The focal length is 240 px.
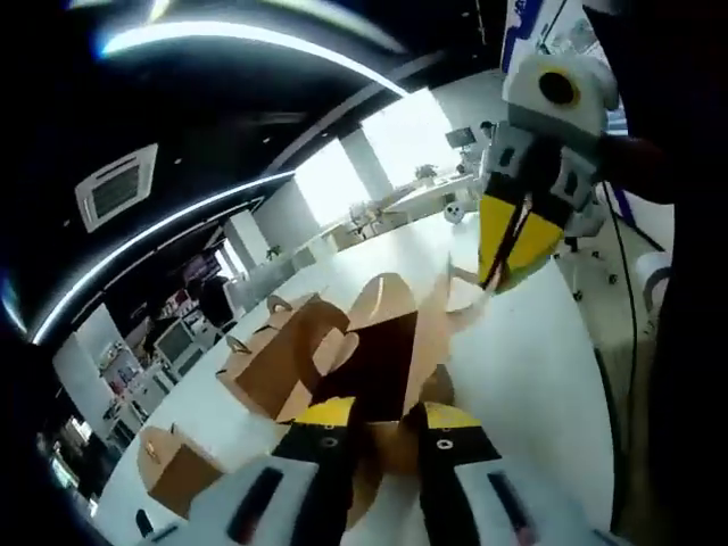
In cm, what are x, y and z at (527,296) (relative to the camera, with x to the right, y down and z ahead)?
(17.3, 0.4, 24.6)

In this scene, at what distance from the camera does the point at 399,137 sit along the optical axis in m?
3.947

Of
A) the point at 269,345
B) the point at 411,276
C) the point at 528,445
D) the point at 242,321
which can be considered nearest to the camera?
the point at 528,445

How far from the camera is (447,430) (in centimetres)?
8.4

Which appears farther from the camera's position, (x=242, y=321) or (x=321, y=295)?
(x=242, y=321)

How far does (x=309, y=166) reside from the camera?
4779 mm

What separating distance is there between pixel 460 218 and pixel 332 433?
2.267 feet

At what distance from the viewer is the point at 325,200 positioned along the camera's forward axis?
5.095m

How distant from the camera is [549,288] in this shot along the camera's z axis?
0.234 meters

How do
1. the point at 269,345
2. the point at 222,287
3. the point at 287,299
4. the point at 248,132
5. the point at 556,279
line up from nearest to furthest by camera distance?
1. the point at 556,279
2. the point at 269,345
3. the point at 287,299
4. the point at 222,287
5. the point at 248,132

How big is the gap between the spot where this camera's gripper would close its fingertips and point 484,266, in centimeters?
9.0

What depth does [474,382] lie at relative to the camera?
0.618 feet

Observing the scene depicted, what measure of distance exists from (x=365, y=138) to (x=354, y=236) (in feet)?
6.920

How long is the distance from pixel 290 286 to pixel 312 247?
11.490 ft

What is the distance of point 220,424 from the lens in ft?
1.003

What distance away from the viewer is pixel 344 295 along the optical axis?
56.3 centimetres

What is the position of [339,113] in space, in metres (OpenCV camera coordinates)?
(-0.724, -3.142, 3.291)

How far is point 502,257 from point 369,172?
504.1 centimetres

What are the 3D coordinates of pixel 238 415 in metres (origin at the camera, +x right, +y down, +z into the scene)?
(-0.238, 0.205, 0.310)

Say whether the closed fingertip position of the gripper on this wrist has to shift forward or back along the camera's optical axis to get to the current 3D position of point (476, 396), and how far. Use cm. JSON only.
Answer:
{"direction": "forward", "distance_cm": 5.1}

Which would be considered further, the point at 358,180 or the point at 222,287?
the point at 358,180

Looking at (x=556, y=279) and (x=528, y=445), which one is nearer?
(x=528, y=445)

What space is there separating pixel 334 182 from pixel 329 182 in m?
0.146

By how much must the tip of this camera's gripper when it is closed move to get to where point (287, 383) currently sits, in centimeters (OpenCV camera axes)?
(-12.4, 7.3, 16.8)

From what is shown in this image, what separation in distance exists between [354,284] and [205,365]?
2.118 feet

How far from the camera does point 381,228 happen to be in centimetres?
483.2

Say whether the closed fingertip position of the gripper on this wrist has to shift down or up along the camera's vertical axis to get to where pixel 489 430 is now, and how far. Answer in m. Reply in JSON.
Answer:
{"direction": "down", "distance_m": 0.050}
